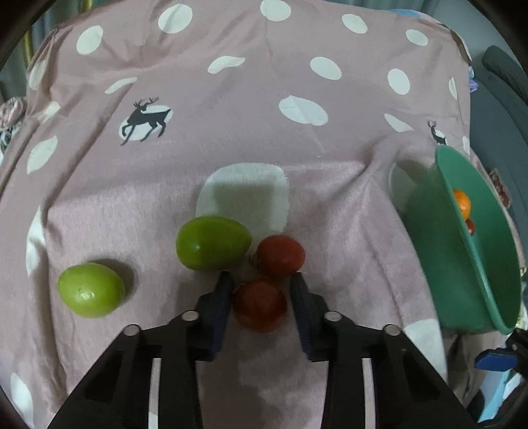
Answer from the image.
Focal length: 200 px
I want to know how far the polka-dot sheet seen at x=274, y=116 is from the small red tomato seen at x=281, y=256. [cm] 17.4 centimeters
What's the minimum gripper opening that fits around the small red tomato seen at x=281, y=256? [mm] 29 millimeters
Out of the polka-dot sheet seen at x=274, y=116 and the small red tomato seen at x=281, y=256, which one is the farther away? the polka-dot sheet
